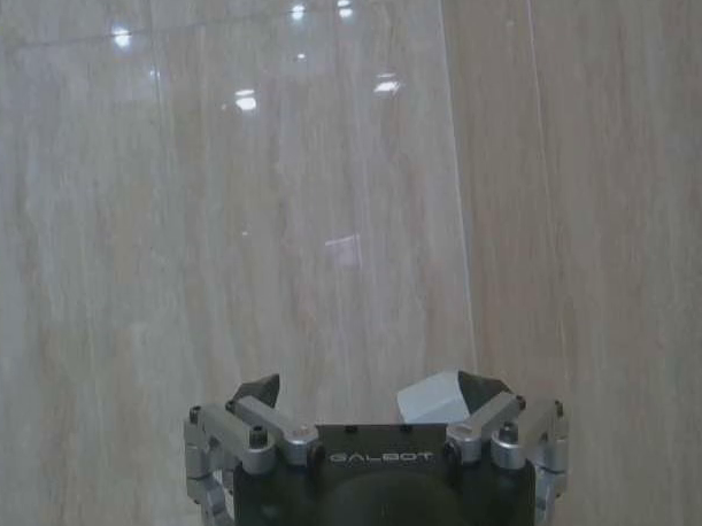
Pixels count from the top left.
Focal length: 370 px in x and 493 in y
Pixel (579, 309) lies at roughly 325 mm from the camera.
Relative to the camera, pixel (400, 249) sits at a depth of 567 mm.
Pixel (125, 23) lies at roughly 553 mm from the camera.
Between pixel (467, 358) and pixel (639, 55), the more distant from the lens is pixel (467, 358).
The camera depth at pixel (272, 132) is 560 mm.
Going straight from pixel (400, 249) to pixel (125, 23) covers 478 mm.
